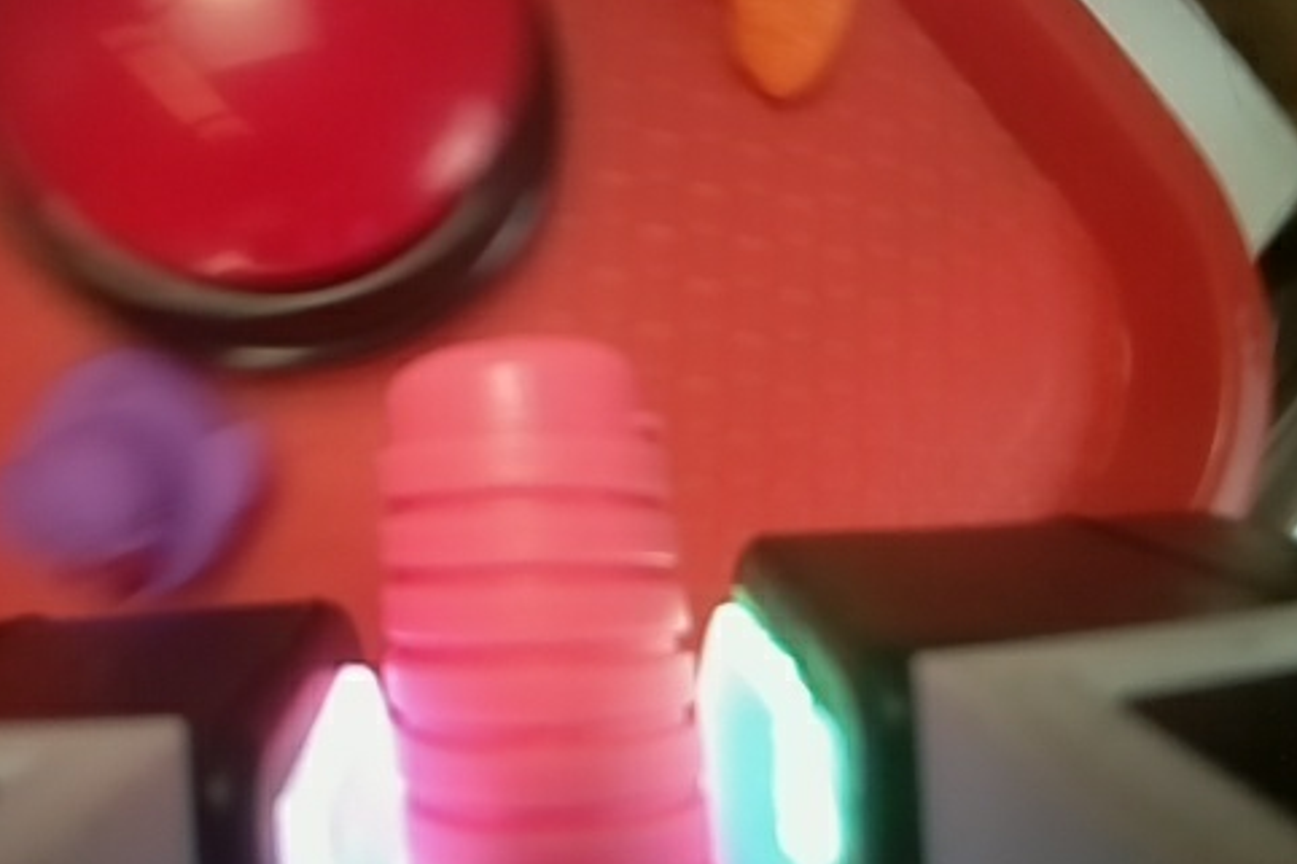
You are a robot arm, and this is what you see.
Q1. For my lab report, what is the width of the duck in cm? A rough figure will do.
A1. I'd put it at 3 cm.

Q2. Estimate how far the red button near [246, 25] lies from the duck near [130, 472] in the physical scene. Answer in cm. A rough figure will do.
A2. It comes to 6 cm.

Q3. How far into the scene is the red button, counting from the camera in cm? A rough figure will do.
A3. Around 11 cm.

